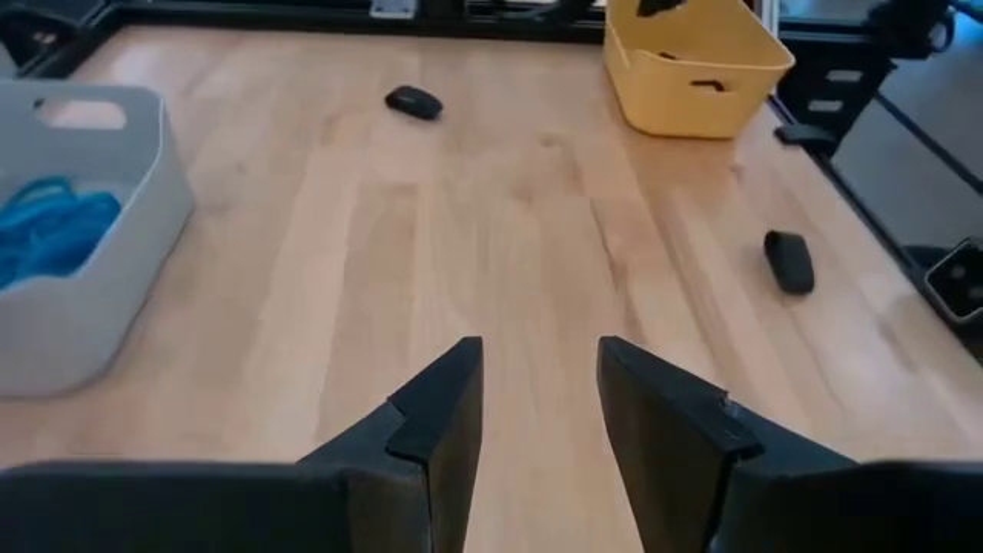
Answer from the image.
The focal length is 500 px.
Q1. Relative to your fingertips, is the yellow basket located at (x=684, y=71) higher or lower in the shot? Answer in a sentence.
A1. In the shot, the yellow basket located at (x=684, y=71) appears higher than the fingertips.

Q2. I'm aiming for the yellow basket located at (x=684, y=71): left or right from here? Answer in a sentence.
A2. In the photo, the yellow basket located at (x=684, y=71) is found to the right of the gripper.

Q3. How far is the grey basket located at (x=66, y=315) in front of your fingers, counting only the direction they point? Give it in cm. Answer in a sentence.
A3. In the gripper's forward direction, the gap from the tips to the grey basket located at (x=66, y=315) measures 12.7 centimetres.

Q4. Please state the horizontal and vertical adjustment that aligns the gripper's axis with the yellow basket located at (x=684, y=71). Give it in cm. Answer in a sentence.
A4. It's 14.9 centimetres to the right and 8.0 centimetres up in the gripper's frame.

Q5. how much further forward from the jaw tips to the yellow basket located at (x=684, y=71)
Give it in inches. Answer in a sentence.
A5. Along the tool axis, the yellow basket located at (x=684, y=71) sits beyond the tool tip by 14.2 inches.

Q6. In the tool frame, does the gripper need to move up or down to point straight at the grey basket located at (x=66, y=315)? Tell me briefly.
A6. It's down in the gripper's frame.

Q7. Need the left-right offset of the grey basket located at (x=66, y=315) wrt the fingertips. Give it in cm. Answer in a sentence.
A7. The off-center distance of the grey basket located at (x=66, y=315) from the gripper centerline is 22.4 centimetres to the left.

